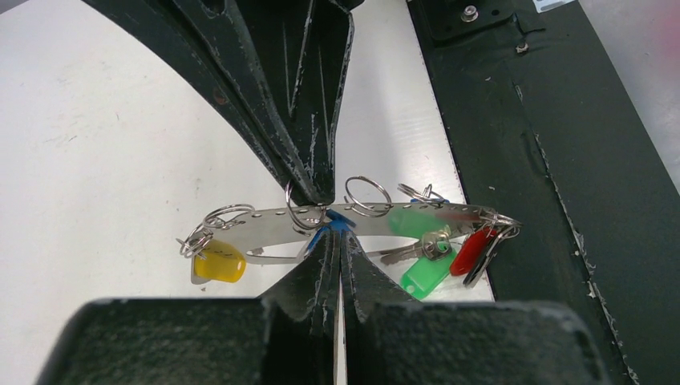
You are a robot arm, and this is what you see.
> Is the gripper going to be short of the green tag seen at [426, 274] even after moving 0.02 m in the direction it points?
yes
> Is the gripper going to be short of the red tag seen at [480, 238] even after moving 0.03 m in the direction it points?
yes
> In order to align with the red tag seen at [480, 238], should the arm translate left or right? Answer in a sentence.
Horizontally, the red tag seen at [480, 238] is offset from the gripper to the right.
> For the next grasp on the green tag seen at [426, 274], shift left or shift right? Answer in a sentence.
In this image, the green tag seen at [426, 274] sits on the gripper's right.
